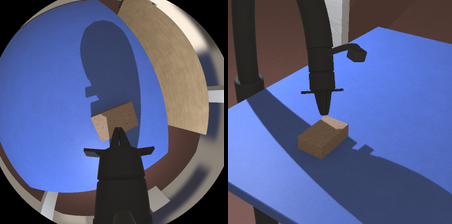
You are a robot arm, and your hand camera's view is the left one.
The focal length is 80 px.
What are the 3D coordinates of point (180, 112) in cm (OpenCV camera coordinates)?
(51.3, 0.2, 42.3)

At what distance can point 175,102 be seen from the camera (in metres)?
0.441

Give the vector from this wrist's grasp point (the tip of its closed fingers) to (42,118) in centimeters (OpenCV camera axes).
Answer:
(-23.5, -1.6, 1.9)

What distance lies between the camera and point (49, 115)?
0.596ft

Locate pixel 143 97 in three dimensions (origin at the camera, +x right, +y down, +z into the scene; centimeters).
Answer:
(10.8, -5.0, 24.5)

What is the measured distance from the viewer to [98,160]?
8.88 inches

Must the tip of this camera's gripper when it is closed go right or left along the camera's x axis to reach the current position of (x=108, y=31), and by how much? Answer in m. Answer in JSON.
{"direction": "left", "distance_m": 0.029}

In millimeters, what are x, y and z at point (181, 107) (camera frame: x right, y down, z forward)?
(505, -33, 398)

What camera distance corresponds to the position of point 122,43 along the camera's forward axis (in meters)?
0.214

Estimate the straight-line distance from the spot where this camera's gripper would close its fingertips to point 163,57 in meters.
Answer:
0.600

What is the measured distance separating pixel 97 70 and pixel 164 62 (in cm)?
52.2

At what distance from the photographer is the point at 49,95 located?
178mm

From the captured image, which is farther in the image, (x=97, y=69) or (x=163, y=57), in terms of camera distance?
(x=163, y=57)

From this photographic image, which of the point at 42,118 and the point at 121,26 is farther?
the point at 121,26

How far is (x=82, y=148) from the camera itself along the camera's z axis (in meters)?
0.211

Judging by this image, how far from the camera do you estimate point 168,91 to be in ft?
1.578

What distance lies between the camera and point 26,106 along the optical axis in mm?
153

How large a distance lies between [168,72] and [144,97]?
1.343 feet

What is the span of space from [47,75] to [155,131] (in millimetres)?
442

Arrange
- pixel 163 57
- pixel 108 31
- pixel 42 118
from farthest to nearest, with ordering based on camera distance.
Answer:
pixel 163 57 > pixel 108 31 > pixel 42 118

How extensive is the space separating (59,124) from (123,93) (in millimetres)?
216

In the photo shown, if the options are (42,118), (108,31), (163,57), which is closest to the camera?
(42,118)

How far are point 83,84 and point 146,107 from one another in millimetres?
216

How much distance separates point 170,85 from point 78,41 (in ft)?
2.022

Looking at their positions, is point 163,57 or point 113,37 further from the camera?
point 163,57

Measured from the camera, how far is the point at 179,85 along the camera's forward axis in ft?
1.173
